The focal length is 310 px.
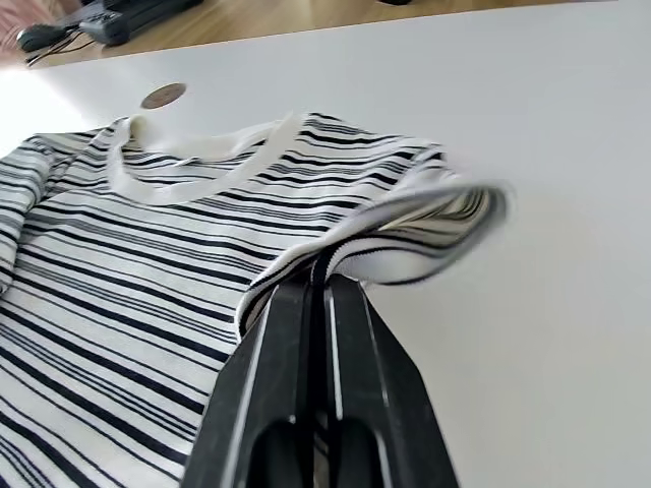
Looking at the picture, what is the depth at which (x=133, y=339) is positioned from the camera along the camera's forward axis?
0.15 m

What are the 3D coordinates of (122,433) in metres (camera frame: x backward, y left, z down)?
(-0.120, 0.078, 0.066)

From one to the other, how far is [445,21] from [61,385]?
395 mm

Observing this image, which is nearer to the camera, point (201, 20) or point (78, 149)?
point (78, 149)

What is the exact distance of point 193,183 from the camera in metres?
0.21

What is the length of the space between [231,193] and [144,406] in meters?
0.12

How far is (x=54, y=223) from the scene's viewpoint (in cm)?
21.6

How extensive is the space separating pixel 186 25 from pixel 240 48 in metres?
0.22

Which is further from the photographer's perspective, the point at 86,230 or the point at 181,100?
the point at 181,100

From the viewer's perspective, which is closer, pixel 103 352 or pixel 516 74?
pixel 103 352

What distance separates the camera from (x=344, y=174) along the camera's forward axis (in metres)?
0.18

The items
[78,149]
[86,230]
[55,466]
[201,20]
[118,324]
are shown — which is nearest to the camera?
[55,466]

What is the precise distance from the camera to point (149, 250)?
0.601ft

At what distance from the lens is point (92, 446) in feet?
0.39

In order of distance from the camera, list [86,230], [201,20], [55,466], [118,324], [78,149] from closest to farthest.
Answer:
[55,466] → [118,324] → [86,230] → [78,149] → [201,20]

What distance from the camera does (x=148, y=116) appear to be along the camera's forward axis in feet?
1.01

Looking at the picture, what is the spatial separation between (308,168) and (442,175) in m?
0.08

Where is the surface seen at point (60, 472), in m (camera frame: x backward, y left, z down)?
(-0.115, 0.100, 0.080)

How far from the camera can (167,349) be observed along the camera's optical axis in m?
0.14

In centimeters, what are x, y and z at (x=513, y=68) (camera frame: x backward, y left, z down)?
(-21.7, -13.4, -13.7)

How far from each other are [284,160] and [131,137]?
0.15 metres

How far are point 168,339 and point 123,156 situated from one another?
186 mm

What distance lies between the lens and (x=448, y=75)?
23.0cm
